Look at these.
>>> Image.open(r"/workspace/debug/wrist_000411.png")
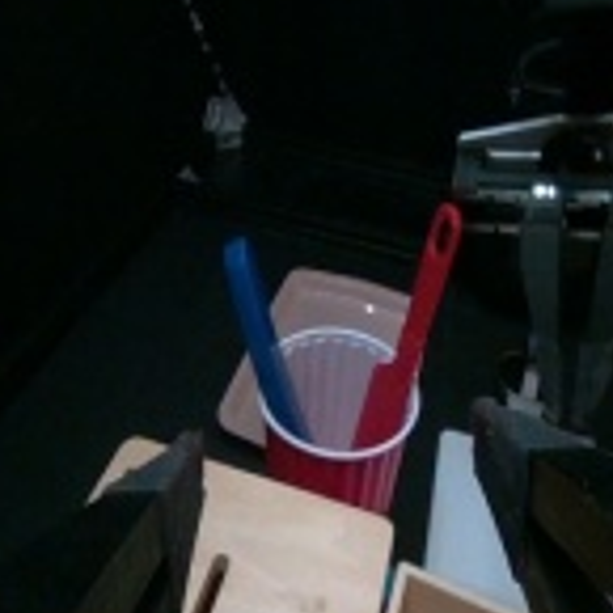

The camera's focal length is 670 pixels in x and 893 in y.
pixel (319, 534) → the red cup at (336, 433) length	0.140m
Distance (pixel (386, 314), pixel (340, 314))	0.047m
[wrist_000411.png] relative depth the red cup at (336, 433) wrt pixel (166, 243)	-0.273m
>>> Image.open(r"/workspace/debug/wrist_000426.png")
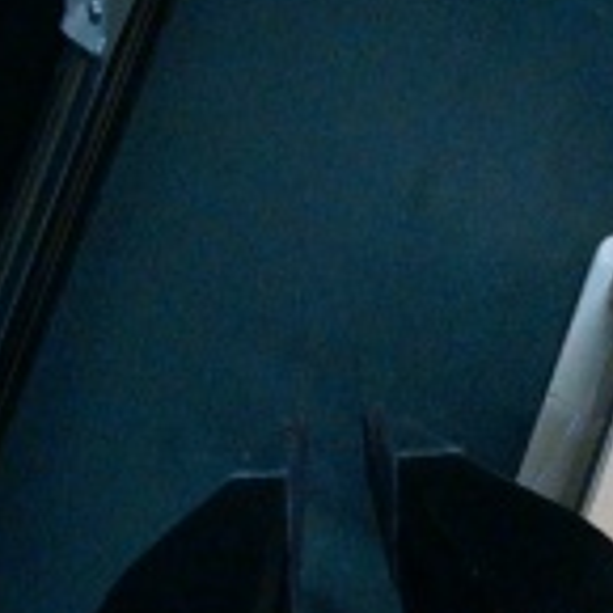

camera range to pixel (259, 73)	0.273m
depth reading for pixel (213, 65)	0.277m
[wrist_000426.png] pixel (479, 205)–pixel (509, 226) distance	0.013m
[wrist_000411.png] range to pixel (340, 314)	0.663m
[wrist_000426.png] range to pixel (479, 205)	0.252m
